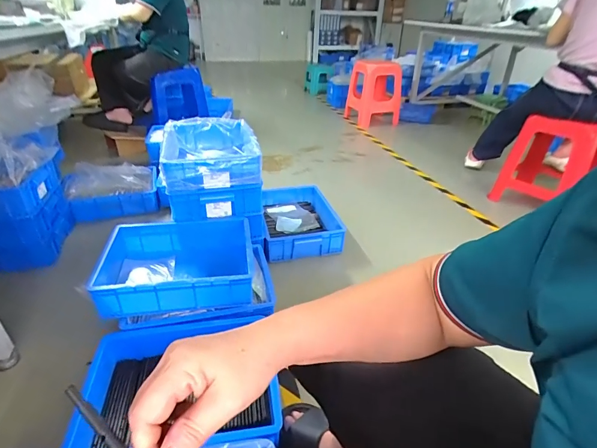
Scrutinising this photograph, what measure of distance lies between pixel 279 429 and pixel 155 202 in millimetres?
1244

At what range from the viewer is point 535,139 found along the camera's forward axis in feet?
4.922

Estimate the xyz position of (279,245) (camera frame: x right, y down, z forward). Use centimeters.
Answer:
(-6.8, 7.7, 127.6)

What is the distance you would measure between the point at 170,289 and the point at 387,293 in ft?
2.249

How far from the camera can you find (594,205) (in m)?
0.205

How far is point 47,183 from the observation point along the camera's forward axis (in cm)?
132.3

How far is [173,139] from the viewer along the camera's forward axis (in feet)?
4.284

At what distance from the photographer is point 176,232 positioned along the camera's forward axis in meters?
1.150

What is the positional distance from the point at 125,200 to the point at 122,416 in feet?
3.443

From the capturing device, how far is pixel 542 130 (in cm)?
143.0

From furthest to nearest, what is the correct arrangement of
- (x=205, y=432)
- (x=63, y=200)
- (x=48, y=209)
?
(x=63, y=200)
(x=48, y=209)
(x=205, y=432)

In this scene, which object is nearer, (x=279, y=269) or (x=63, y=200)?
(x=279, y=269)

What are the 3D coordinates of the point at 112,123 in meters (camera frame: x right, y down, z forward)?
(-1.298, -0.703, 2.468)

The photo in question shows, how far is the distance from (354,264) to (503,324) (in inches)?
42.27

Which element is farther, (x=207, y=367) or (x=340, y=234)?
(x=340, y=234)

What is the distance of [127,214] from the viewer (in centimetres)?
159.6

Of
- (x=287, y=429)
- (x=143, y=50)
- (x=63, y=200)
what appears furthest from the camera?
(x=143, y=50)

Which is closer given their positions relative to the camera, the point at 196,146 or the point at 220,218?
the point at 220,218

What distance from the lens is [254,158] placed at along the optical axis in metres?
1.147

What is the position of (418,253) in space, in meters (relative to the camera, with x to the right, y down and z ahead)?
(0.626, 0.152, 1.838)

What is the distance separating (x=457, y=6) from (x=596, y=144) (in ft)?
3.300

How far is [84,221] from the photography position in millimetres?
1513

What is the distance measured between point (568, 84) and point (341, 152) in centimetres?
126.9
